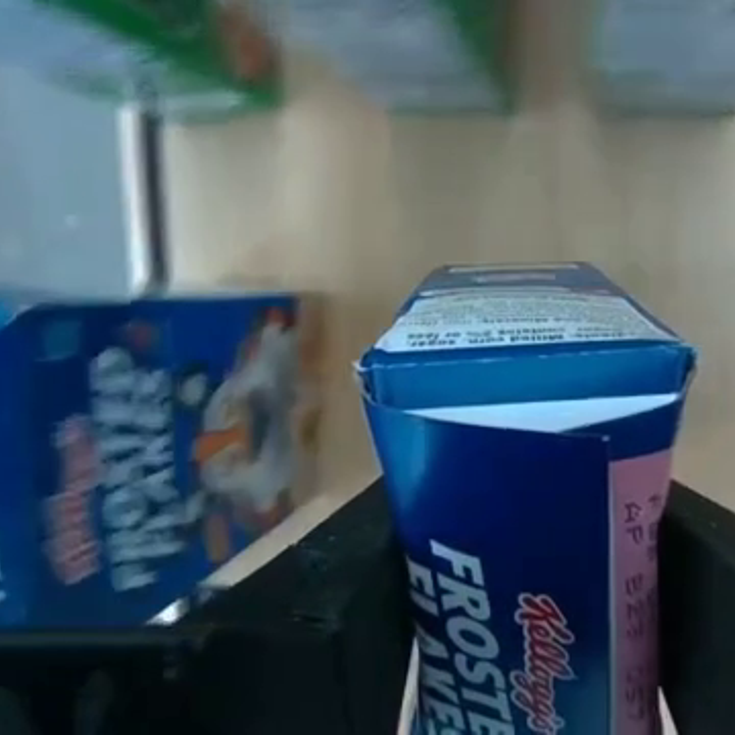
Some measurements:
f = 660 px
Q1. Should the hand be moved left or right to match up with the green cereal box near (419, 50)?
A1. In the photo, the green cereal box near (419, 50) is found to the left of the gripper.

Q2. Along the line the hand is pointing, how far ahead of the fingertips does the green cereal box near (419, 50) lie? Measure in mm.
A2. Only counting the approach direction, the green cereal box near (419, 50) is forward of the fingertip plane by 63mm.

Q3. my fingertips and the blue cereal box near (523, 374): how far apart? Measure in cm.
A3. Measured from the fingertips, the blue cereal box near (523, 374) is 4.2cm away.

